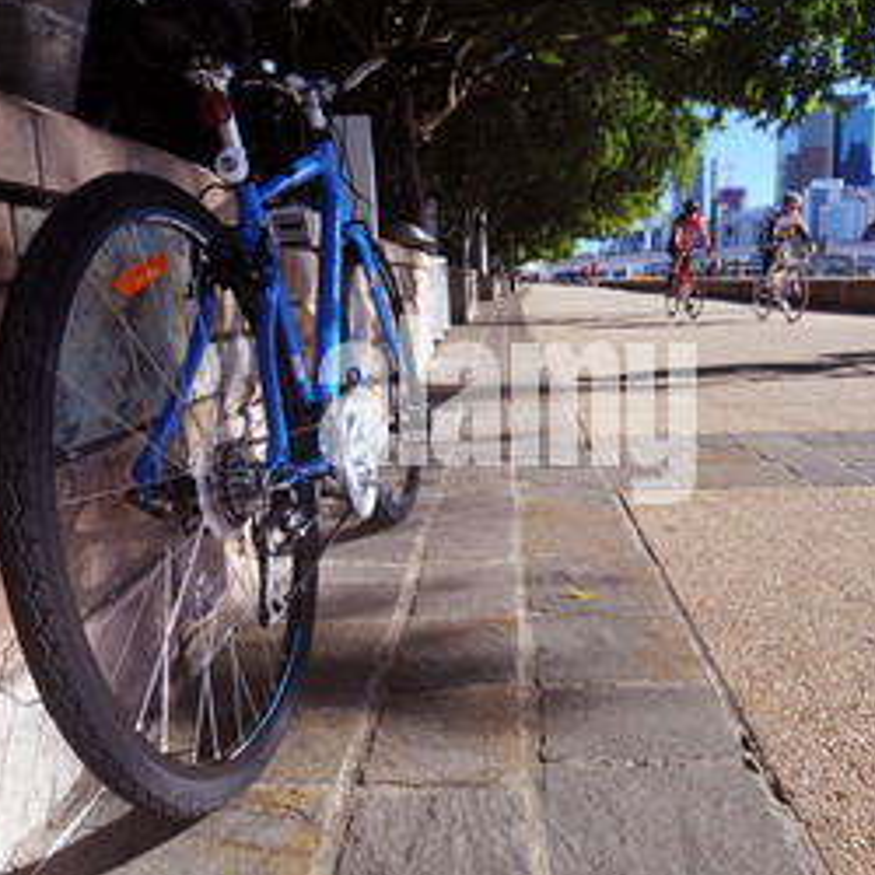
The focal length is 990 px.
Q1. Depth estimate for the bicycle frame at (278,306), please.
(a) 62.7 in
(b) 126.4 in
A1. a

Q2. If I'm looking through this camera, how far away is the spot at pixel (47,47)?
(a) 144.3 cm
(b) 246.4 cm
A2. a

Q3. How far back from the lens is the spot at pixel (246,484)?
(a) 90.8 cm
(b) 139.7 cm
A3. b

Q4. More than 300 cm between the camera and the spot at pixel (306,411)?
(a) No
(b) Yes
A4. a

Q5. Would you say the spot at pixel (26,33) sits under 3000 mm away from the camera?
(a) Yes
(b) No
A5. a

